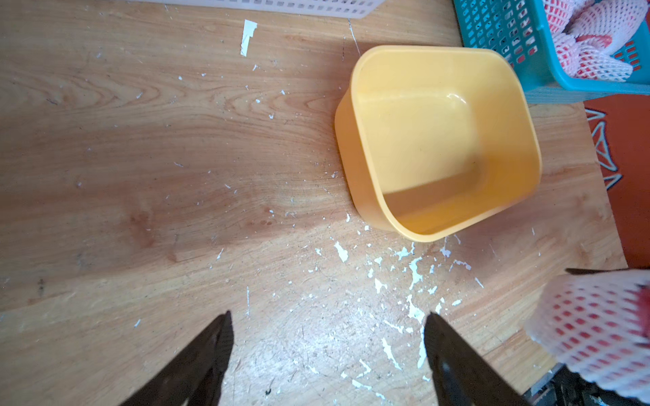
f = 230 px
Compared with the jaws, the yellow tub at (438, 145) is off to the right.
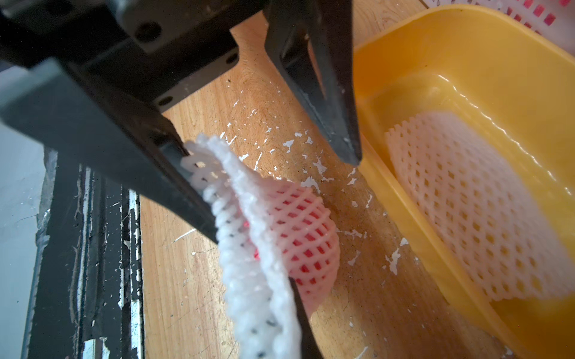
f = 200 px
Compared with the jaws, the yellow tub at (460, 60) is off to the right.
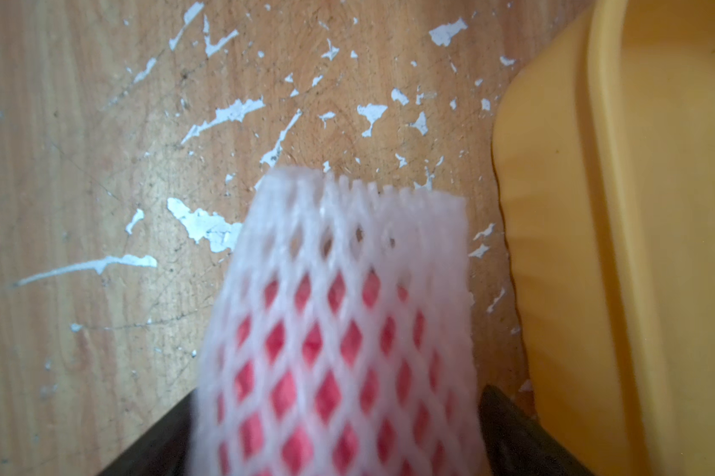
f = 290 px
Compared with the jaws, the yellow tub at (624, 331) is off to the right.
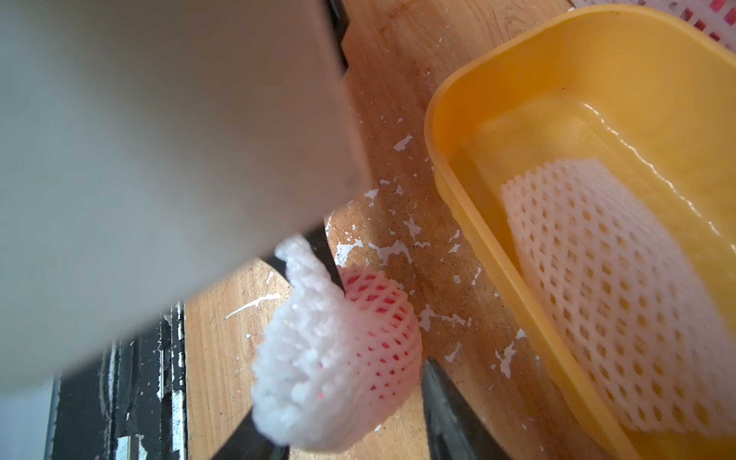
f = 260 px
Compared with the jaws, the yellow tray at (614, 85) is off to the right.
